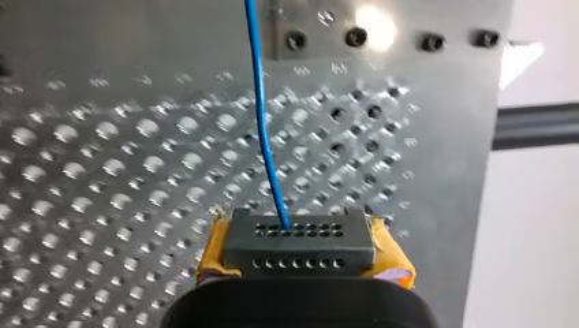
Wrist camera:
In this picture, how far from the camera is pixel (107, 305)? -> About 0.247 m
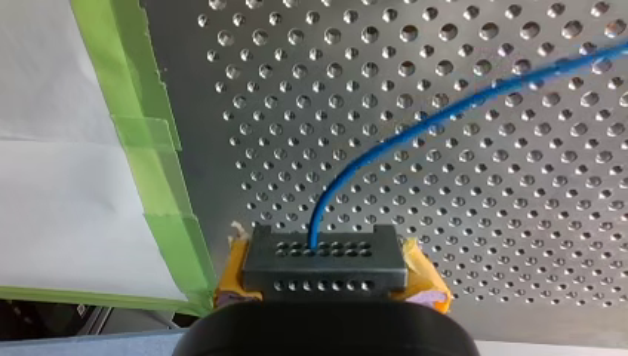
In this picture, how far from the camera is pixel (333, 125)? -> About 0.281 m
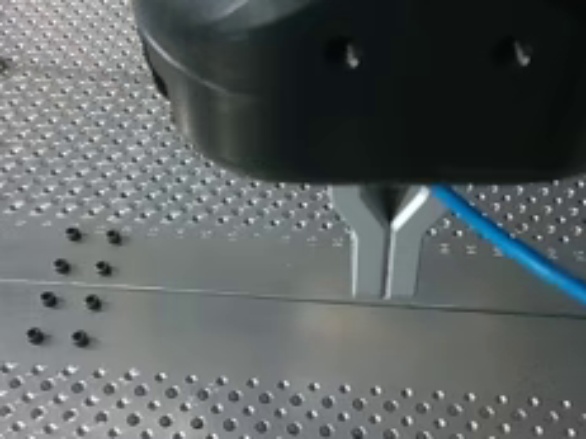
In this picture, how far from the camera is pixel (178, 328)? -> About 0.527 m
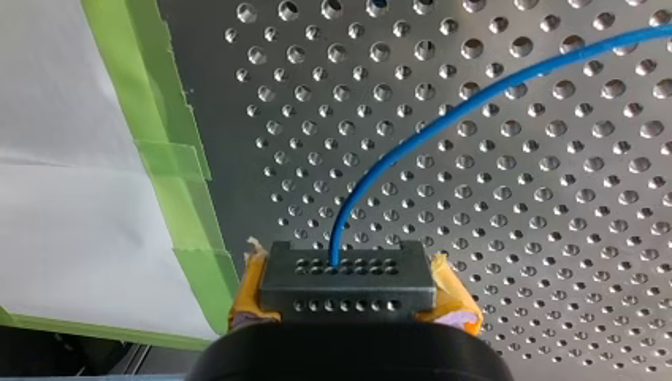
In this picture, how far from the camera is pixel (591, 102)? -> About 0.214 m
